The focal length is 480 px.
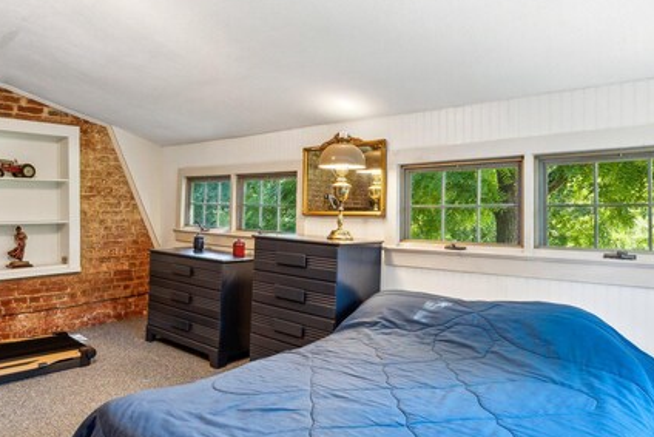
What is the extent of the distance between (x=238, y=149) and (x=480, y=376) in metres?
3.08

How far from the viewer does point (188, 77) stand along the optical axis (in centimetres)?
328

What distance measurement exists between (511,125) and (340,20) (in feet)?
3.85

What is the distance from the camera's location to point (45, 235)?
14.6 feet

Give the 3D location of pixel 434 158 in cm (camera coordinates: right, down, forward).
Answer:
(68, -39, 309)

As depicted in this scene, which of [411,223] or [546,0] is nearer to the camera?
[546,0]

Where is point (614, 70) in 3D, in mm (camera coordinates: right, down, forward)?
(1357, -704, 2335)

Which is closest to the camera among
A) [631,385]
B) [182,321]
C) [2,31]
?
[631,385]

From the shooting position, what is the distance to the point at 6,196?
4136mm

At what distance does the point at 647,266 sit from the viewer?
94.3 inches

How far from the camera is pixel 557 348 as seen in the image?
2.08 m

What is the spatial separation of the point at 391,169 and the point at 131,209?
9.86 feet

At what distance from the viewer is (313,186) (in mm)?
3730

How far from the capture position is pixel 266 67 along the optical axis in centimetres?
292

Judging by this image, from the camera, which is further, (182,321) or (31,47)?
(182,321)

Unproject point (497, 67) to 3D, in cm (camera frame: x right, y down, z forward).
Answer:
(86, -77, 247)

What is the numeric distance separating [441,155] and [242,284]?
1.83 m

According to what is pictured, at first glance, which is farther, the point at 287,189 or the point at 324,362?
the point at 287,189

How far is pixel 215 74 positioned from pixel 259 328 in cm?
177

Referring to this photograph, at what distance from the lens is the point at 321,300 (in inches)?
118

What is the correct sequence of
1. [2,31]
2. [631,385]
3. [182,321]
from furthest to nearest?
[182,321] > [2,31] > [631,385]

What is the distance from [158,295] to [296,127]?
1.91 metres

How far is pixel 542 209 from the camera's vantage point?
110 inches
